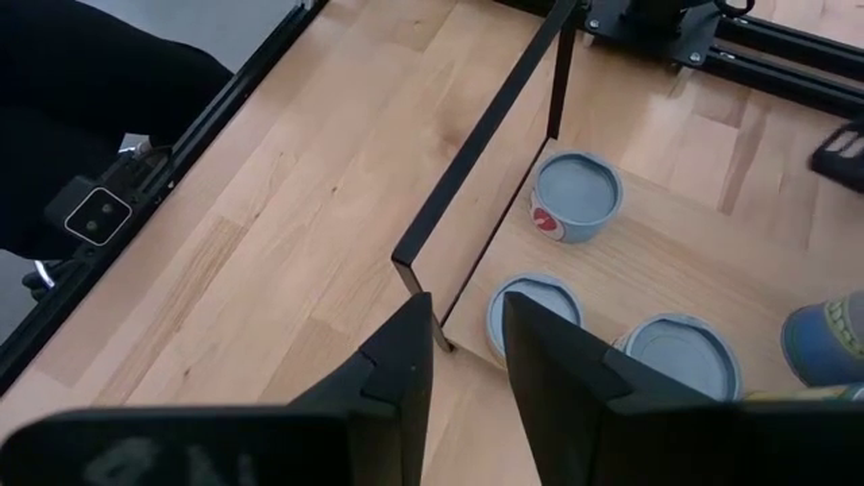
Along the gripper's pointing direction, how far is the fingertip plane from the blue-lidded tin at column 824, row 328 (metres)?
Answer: about 0.142 metres
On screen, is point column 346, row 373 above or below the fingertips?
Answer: below
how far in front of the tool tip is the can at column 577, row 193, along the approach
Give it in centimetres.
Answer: about 22.4 centimetres
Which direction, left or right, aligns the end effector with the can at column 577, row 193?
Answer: right
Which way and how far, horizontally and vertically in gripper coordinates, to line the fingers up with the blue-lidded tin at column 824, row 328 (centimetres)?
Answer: right 24.1 centimetres / down 9.2 centimetres
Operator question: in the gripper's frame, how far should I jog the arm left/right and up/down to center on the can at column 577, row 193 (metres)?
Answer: right 0.099 metres / down 0.024 metres
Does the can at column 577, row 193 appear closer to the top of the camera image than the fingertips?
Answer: yes
